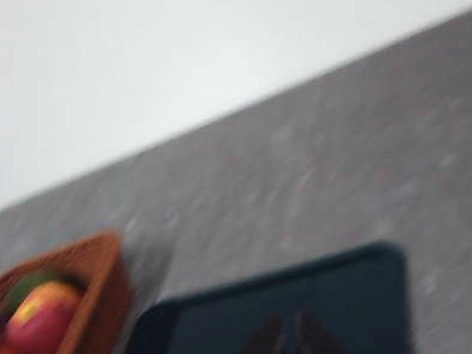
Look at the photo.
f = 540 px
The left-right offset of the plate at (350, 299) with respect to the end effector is 2 in to the right.
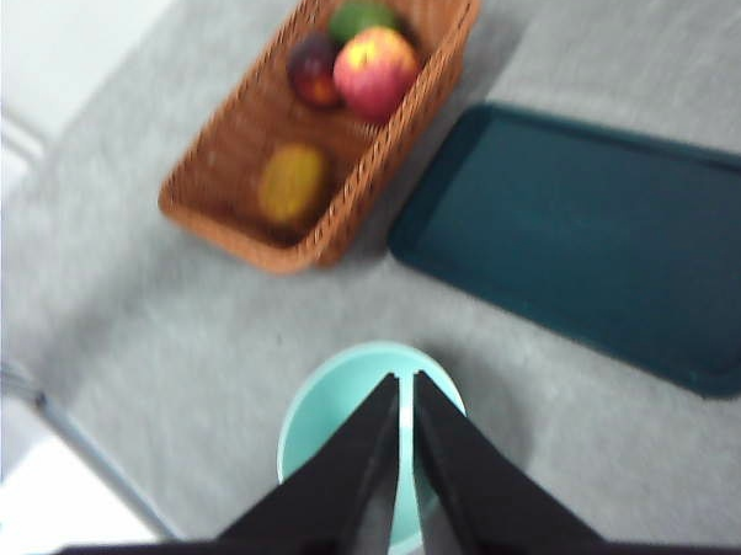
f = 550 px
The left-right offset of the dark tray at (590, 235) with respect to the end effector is 5 in to the right.
